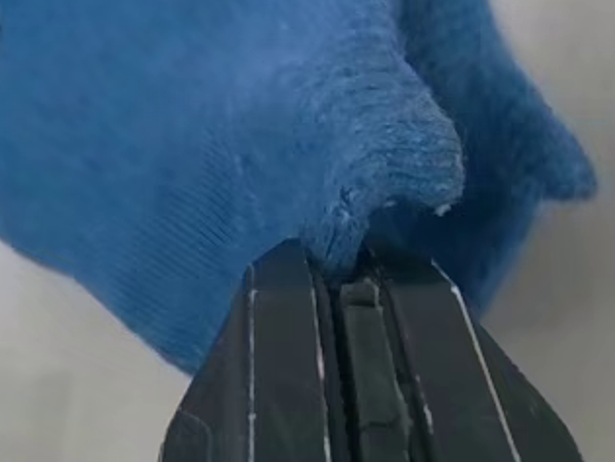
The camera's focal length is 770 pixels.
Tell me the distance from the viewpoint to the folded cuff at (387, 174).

8.8 centimetres

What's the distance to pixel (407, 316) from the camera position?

7.2 centimetres

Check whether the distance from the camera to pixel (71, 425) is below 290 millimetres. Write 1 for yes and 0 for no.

1

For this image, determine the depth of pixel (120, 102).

15.9 centimetres

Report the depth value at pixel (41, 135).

16.6 centimetres

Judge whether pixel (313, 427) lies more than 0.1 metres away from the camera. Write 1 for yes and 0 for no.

0

